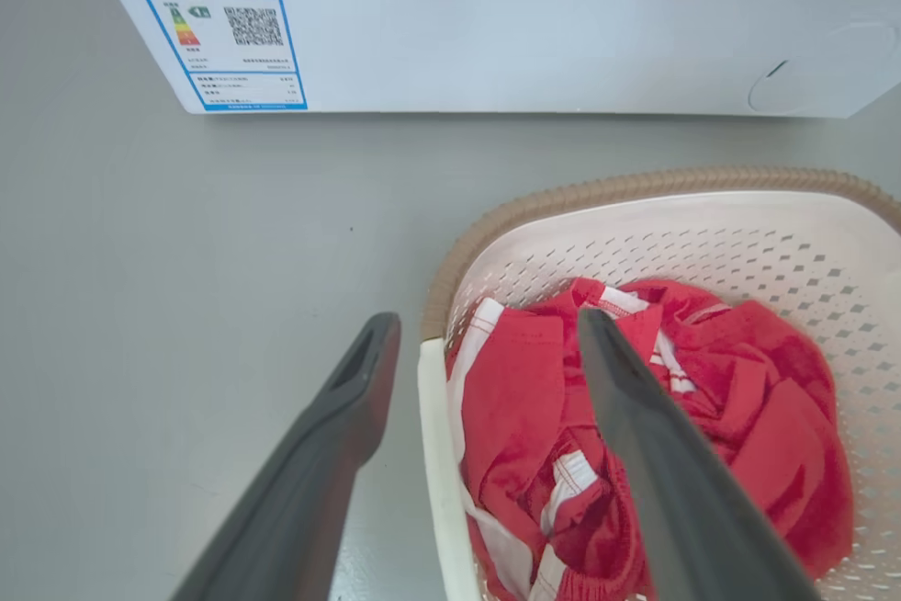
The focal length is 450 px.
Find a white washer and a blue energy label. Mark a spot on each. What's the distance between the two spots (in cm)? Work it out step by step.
White washer: pixel (553, 23), depth ≈ 32.2 cm
Blue energy label: pixel (218, 35), depth ≈ 28.4 cm
Gap in the image plane ≈ 22.1 cm
Depth gap = 32.2 − 28.4 = 3.8 cm
Distance = √(gap in the image plane² + depth gap²) = √(22.1² + 3.8²) = 22.4 cm
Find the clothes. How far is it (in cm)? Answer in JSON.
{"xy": [737, 380], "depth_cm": 29.8}
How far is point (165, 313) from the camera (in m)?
0.30
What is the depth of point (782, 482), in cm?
27.7
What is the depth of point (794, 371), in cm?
32.9
